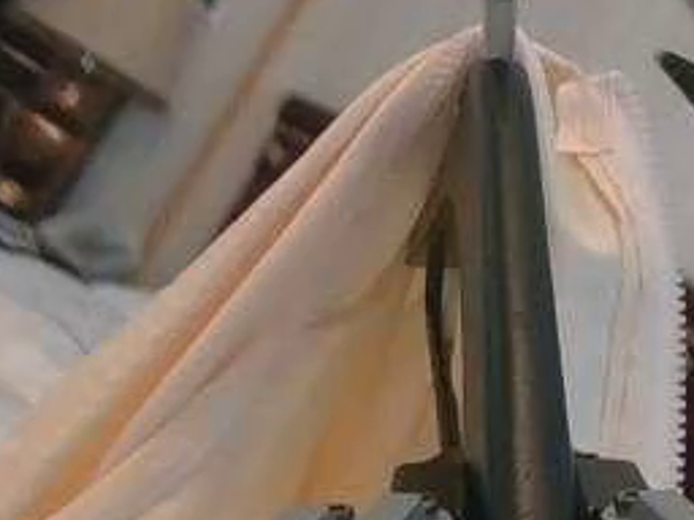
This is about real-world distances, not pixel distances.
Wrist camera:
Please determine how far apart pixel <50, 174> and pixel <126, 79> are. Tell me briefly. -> Around 1.0 ft, point to point.
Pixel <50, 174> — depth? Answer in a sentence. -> It's about 8.8 ft away.
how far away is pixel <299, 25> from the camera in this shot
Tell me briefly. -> 8.8 ft.
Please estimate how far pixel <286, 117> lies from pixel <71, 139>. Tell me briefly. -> Around 1.8 ft, point to point.
